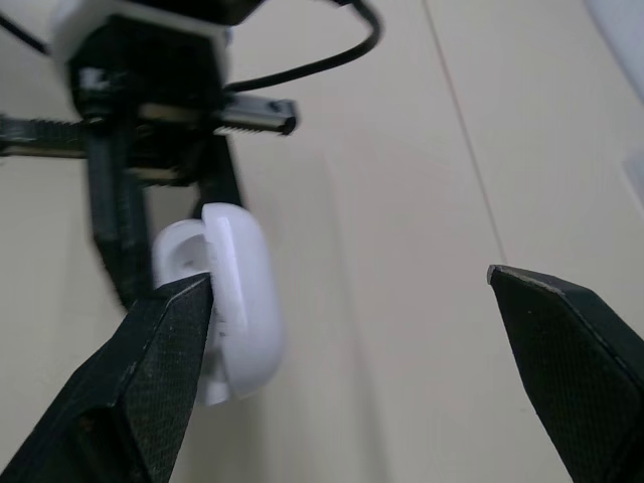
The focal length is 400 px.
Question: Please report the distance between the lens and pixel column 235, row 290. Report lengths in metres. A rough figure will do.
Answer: ~0.10 metres

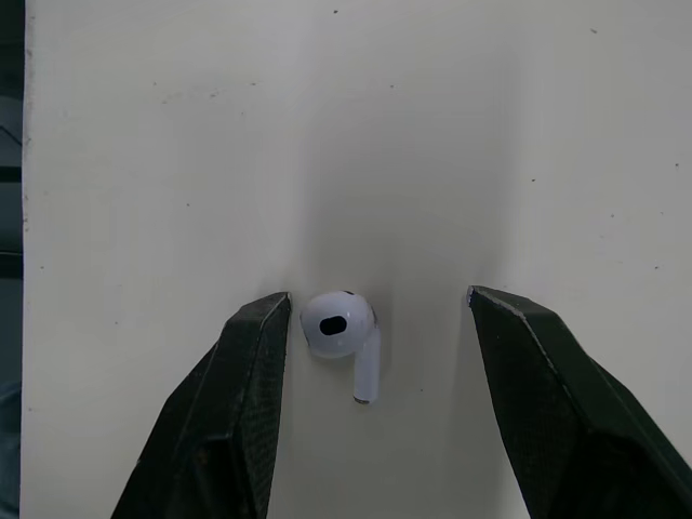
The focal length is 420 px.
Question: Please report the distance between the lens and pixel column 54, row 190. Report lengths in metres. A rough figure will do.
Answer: ~0.10 metres

